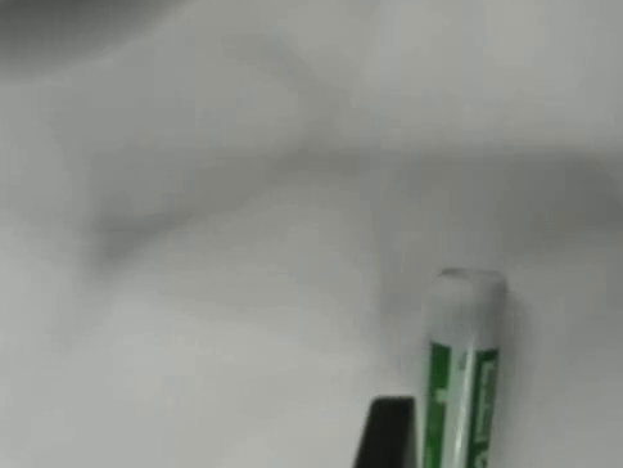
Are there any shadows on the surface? Yes, there are soft, blurry shadows across it.
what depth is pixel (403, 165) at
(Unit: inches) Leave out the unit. 10.0
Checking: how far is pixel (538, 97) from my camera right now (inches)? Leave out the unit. 9.7
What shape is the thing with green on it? A long, thin cylinder
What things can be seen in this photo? A green and white marker, a black gripper tip and a blurry grey curved thing are in view on a pale surface.
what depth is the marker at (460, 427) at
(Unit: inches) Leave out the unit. 9.7
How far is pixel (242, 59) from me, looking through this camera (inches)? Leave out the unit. 10.2
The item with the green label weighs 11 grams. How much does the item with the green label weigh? It weighs 11 grams.
